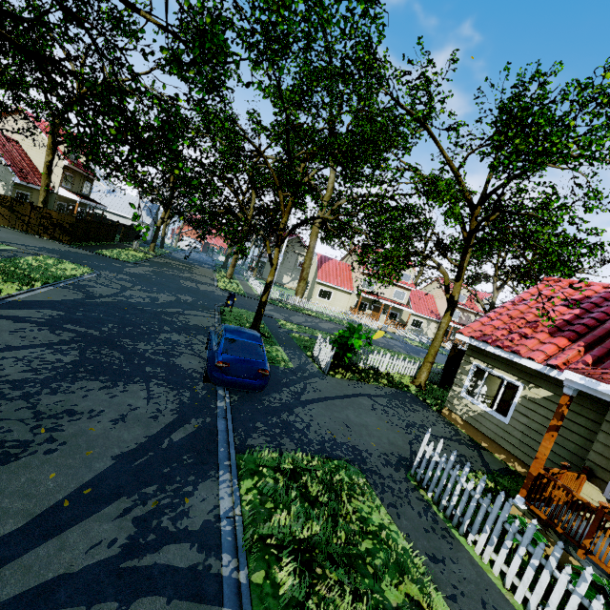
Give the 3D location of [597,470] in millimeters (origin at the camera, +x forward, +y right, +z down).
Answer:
(6906, 6615, 3744)

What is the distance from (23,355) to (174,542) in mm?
5933

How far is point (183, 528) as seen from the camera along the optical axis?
13.8ft

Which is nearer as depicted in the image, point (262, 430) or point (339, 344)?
point (262, 430)

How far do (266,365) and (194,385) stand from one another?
1992mm

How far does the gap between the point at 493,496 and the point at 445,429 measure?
3340 mm

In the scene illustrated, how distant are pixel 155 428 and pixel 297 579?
3688mm

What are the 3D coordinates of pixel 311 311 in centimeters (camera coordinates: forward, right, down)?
(3312, 67, 67)

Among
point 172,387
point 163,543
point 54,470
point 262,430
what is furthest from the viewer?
point 172,387

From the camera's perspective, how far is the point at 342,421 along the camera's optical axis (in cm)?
881

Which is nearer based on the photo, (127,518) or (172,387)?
(127,518)

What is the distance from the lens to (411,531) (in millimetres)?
5398

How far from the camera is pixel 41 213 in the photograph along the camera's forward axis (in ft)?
75.8

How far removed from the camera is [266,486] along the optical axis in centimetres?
535

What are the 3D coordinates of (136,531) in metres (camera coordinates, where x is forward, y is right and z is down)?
(3.94, -2.17, 2.93)

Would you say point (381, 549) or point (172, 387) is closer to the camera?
point (381, 549)

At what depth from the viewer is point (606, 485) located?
6.70m

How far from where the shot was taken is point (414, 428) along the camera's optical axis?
32.3ft

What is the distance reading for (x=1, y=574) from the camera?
3.07 meters

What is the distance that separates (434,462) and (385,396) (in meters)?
5.46

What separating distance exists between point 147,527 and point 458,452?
8534 mm

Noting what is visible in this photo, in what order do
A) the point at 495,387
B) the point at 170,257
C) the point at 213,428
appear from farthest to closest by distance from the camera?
the point at 170,257
the point at 495,387
the point at 213,428

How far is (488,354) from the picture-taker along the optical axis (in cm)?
1109
